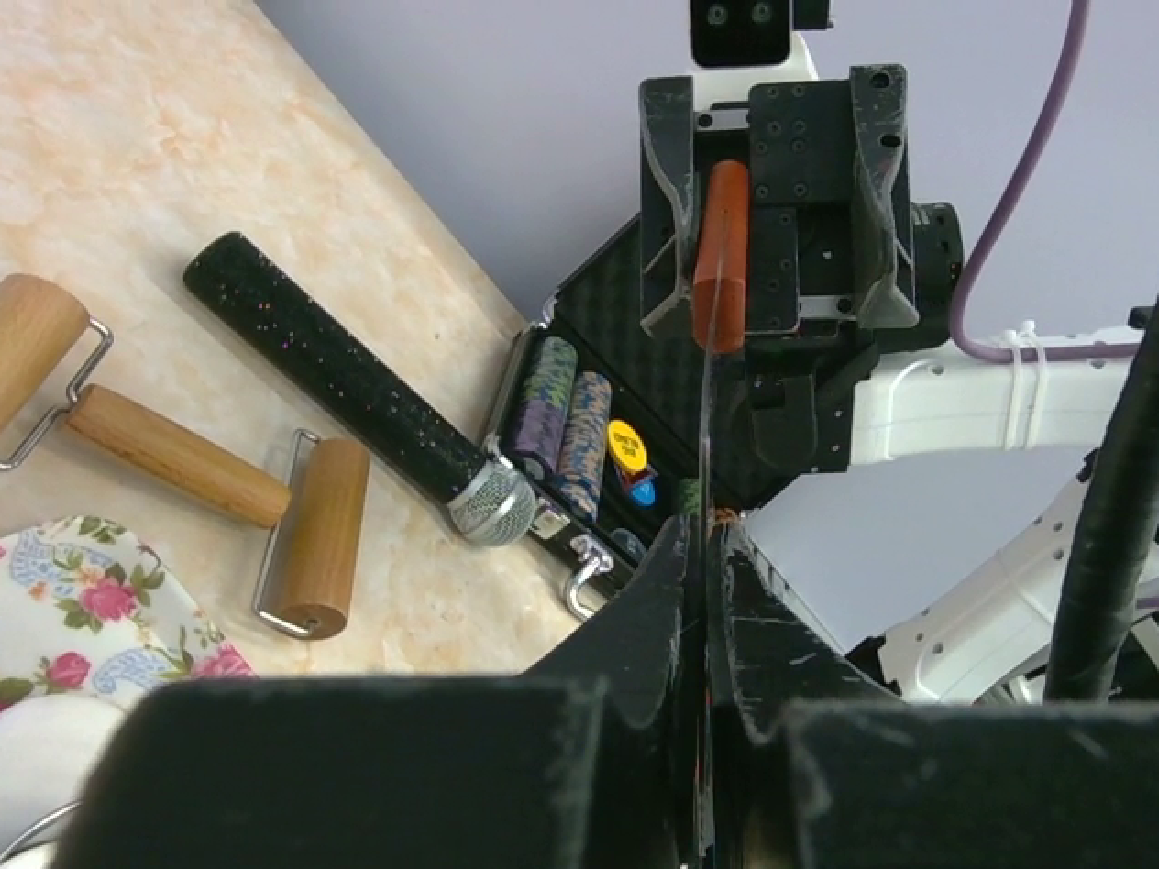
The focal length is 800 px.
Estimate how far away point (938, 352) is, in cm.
41.9
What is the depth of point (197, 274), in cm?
40.9
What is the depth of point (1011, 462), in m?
0.82
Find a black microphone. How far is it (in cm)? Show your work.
Position in the image: (237, 279)
Opposite edges: (200, 253), (523, 532)
Apparent size = sqrt((523 - 200)**2 + (532 - 253)**2) = 427 px
Physical size ~ 22.9 cm
Depth = focal length * physical size / apparent size = 800 * 22.9 / 427 = 42.9 cm
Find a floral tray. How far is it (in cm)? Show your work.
Position in the image: (54, 613)
Opposite edges: (24, 532), (71, 692)
Apparent size = sqrt((71 - 24)**2 + (692 - 532)**2) = 167 px
Physical size ~ 5.8 cm
Depth = focal length * physical size / apparent size = 800 * 5.8 / 167 = 27.8 cm
